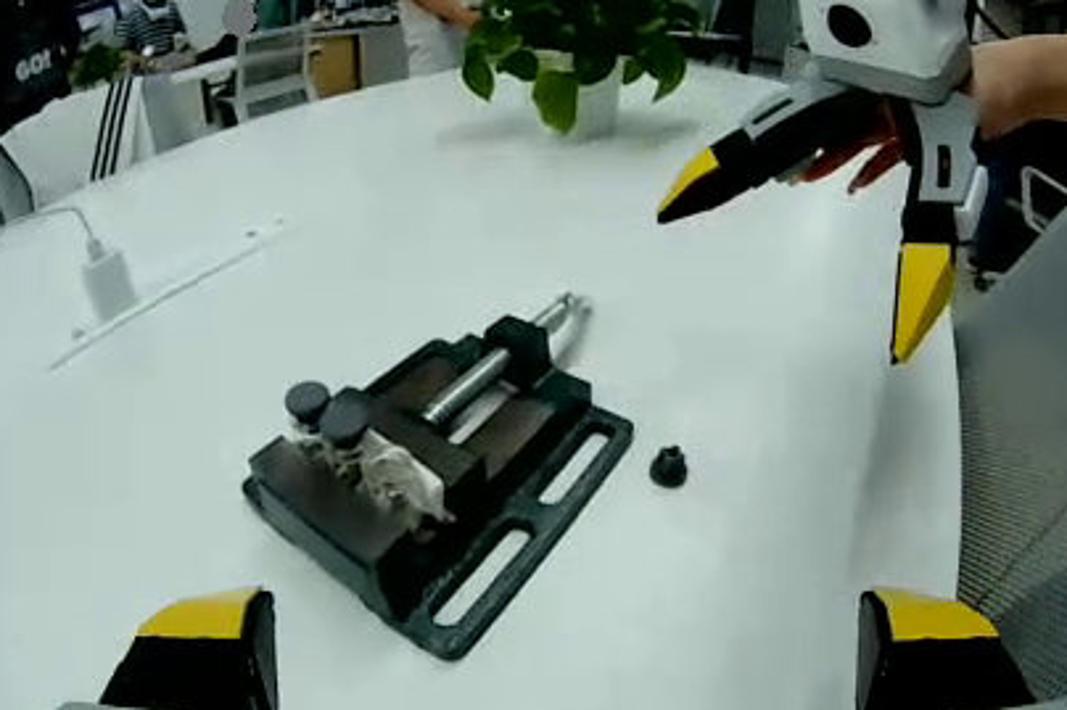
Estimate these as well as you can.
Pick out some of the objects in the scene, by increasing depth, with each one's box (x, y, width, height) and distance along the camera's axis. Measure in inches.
- small black knob: [320, 388, 52, 61], 7.5 in
- small black knob: [285, 380, 45, 53], 7.8 in
- small black knob: [650, 446, 37, 42], 9.9 in
- white power adapter: [82, 238, 55, 87], 13.4 in
- gray mesh chair: [235, 26, 82, 95], 104.4 in

